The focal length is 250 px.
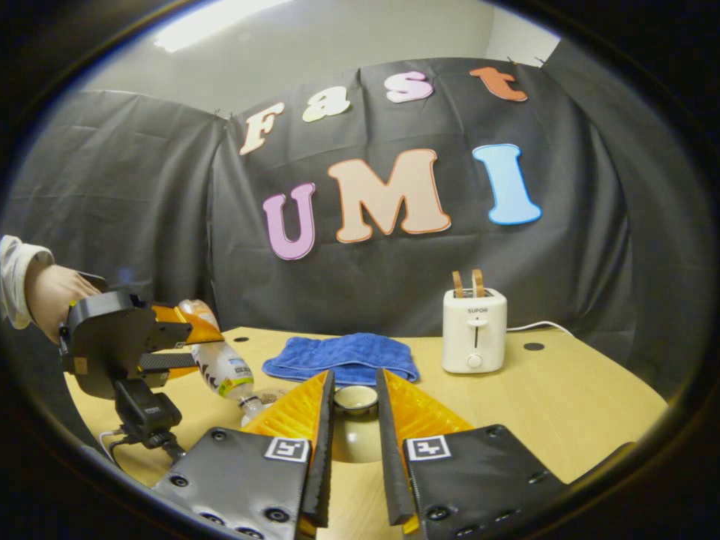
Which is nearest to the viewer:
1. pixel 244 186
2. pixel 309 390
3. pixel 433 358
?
pixel 309 390

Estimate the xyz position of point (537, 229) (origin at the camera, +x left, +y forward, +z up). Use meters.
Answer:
(-0.518, 0.554, 0.137)

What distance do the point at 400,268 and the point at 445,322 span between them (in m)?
0.357

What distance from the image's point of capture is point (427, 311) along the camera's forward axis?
742 millimetres

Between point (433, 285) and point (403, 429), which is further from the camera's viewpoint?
point (433, 285)

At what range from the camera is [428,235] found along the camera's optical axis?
0.720 metres

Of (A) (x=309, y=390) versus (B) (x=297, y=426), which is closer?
(B) (x=297, y=426)

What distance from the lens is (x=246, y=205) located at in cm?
103.7

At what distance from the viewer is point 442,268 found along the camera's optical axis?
71.3 centimetres

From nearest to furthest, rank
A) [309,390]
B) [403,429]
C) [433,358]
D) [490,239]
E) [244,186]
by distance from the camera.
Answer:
[403,429] < [309,390] < [433,358] < [490,239] < [244,186]

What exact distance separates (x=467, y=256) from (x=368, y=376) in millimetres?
493

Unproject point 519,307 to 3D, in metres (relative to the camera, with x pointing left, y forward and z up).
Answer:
(-0.471, 0.589, -0.121)

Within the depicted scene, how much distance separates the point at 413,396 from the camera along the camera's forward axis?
0.104m

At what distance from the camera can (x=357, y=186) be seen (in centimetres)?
79.9

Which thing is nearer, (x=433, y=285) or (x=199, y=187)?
(x=433, y=285)

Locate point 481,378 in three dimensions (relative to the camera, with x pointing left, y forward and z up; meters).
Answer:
(-0.234, 0.374, -0.234)

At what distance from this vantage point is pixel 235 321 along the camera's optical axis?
1.030 metres

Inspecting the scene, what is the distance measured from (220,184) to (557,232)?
1.546 meters

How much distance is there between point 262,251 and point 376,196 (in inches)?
21.74

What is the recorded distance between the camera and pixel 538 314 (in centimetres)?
56.0

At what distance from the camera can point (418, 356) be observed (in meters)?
0.539

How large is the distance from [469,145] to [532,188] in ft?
0.879

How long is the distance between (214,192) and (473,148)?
4.253 feet
